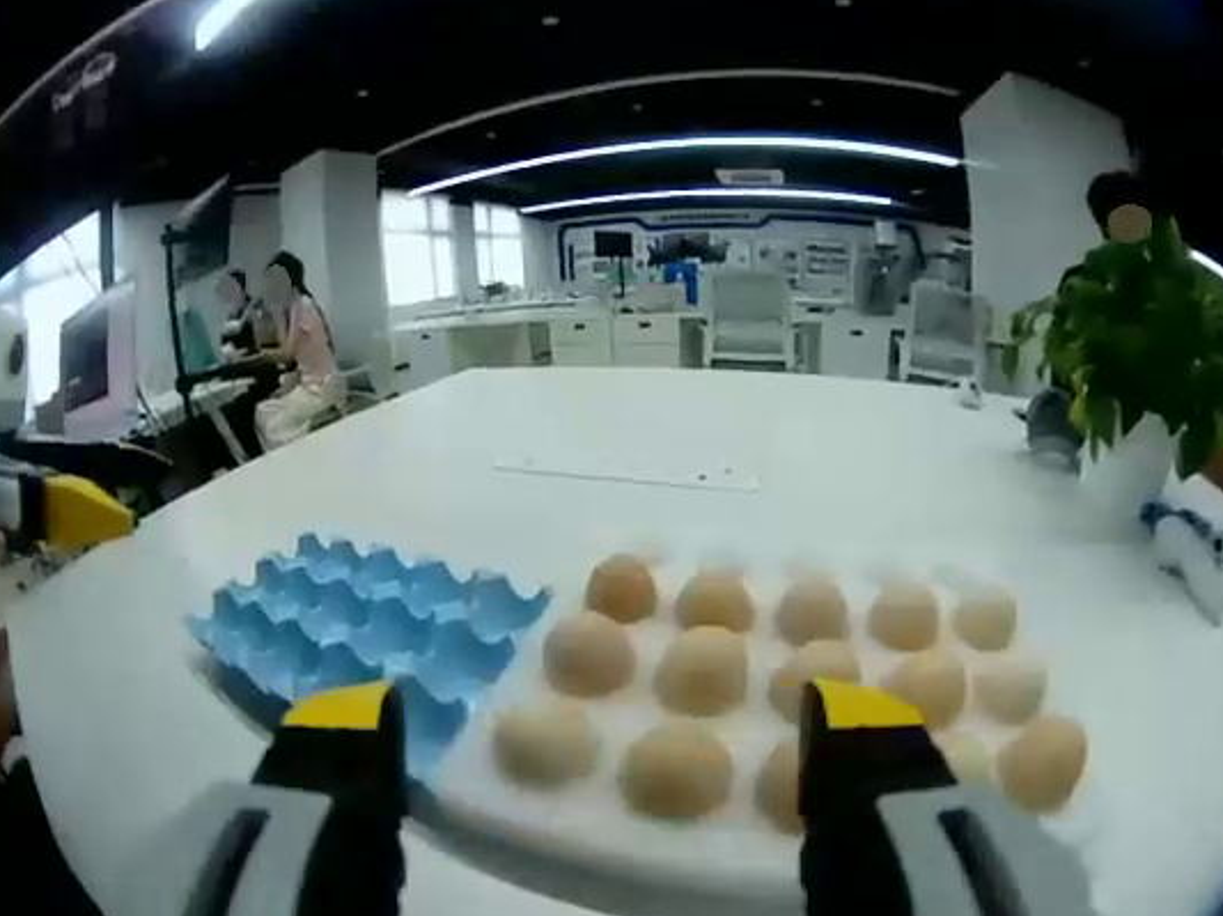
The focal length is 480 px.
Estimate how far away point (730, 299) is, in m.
2.345
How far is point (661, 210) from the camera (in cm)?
564.8
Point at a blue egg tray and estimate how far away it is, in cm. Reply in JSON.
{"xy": [363, 598], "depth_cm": 26.5}
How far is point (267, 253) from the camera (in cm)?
354.3
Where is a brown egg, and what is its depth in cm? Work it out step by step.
Position in the image: (620, 586)
Endpoints: (590, 576), (657, 599)
Apparent span = √((657 - 590)² + (599 - 576)²) = 71 px
Physical span ≈ 3.8 cm
Depth = focal length · physical span / apparent span = 480 · 3.8 / 71 = 25.7 cm
